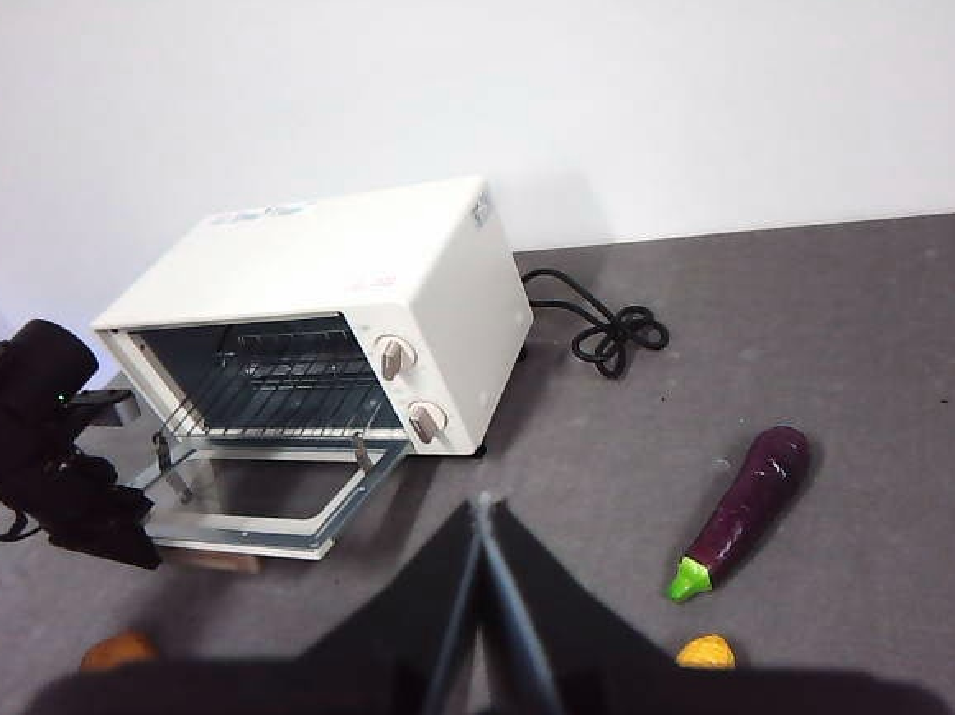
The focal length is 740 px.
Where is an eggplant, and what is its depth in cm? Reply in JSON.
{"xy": [776, 462], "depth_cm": 54.8}
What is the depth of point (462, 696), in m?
0.106
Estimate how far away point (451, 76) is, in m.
0.844
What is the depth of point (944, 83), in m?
0.695
